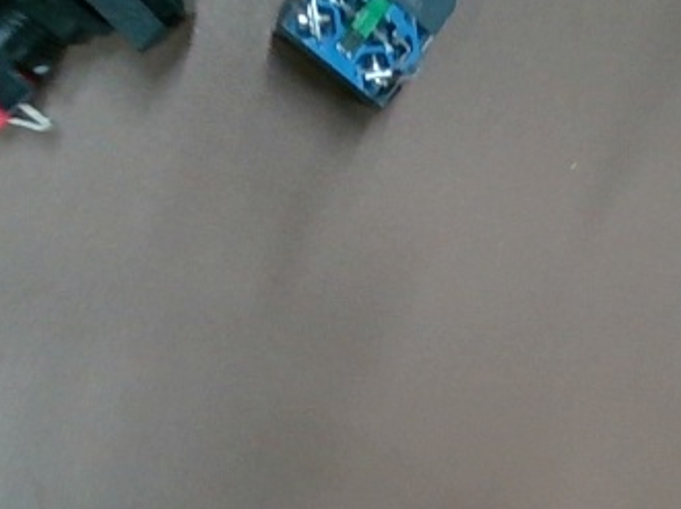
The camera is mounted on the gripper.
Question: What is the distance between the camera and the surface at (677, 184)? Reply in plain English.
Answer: The surface at (677, 184) appears at a camera distance of 26.5cm.

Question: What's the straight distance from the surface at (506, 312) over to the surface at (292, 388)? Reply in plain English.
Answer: Measured point to point, the surface at (506, 312) and the surface at (292, 388) are 7.5cm apart.

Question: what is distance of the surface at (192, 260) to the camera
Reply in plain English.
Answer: The estimated depth of the surface at (192, 260) from the camera is 24.1cm.

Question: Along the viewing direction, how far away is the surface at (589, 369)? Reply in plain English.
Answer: The surface at (589, 369) lies at roughly 27.3cm from the camera.

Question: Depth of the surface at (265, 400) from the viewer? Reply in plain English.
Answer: Along the camera's viewing axis, the surface at (265, 400) is 25.4cm out.

